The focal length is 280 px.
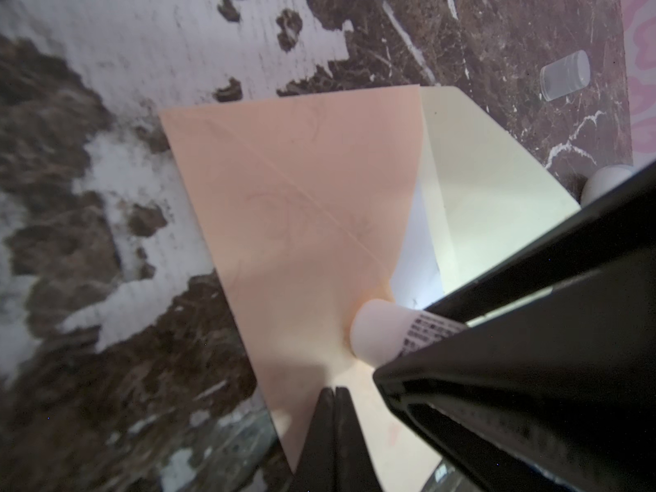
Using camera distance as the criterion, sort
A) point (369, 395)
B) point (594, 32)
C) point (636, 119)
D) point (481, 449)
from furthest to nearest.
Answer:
1. point (636, 119)
2. point (594, 32)
3. point (369, 395)
4. point (481, 449)

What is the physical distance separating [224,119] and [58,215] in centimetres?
4.5

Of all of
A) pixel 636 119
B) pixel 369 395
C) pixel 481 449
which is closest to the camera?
pixel 481 449

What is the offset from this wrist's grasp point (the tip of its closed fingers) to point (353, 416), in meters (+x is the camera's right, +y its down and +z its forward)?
(0.006, -0.006, -0.017)

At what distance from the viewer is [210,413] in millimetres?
78

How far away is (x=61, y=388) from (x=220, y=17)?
9.9 cm

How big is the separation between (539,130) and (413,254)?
179 mm

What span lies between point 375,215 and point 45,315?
99mm

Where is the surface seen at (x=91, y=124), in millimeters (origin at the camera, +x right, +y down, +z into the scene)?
(-55, -27, 65)

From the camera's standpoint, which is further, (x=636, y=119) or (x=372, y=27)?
(x=636, y=119)

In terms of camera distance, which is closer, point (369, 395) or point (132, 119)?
point (132, 119)

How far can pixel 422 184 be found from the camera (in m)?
0.129

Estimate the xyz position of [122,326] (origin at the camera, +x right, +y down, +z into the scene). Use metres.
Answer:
(-0.050, 0.018, 0.068)

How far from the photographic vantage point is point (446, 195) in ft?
0.455

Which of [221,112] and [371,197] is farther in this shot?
[371,197]

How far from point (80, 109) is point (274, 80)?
0.052m

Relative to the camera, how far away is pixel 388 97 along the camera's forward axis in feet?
0.392

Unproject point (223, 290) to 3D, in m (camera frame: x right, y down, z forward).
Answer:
(-0.030, 0.012, 0.081)

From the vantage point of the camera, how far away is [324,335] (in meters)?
0.098

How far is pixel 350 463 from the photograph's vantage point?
0.062 meters

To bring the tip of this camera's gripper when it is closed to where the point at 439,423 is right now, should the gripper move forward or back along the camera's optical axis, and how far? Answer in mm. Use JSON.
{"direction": "back", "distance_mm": 21}

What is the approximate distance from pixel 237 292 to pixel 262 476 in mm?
54

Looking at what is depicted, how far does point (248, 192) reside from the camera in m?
0.085

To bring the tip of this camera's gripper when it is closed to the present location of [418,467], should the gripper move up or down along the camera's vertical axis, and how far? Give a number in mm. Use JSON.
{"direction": "down", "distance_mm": 43}

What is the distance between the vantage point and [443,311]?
92 mm

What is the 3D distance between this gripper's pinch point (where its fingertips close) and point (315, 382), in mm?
8

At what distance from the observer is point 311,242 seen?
0.314ft
